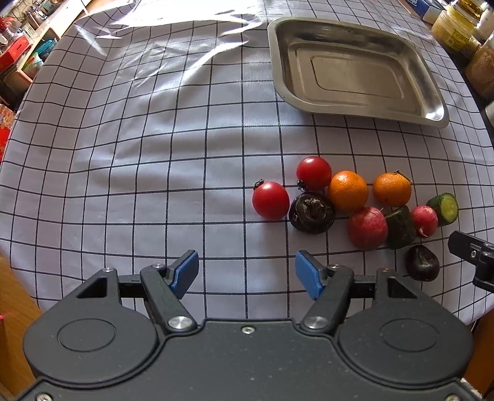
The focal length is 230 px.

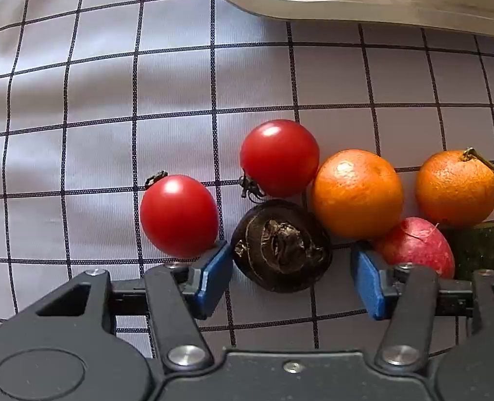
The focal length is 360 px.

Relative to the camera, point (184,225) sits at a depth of 15 centimeters.
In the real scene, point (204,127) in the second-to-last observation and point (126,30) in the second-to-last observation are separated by 31 centimeters, point to point.
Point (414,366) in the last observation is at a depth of 6 centimeters.
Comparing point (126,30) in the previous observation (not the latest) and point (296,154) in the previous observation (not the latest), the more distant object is point (126,30) in the previous observation (not the latest).
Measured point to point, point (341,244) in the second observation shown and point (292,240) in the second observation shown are 4 centimeters apart.
